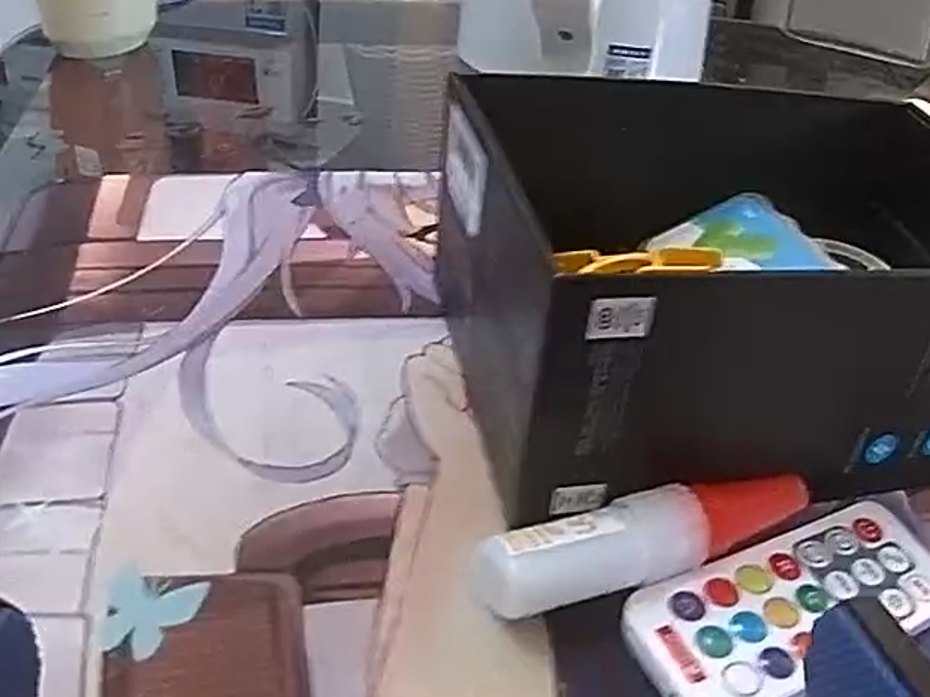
**If this photo were printed on thin paper and viewed from the front, which side would the remote be on, left or right?
A. right
B. left**
A

**Which way should the remote slide to get closer to the centre of the photo, right or left?
A. right
B. left**
B

**Is a small rightward camera yaw a good way to centre the bottle at pixel (657, 533)?
A. yes
B. no**
A

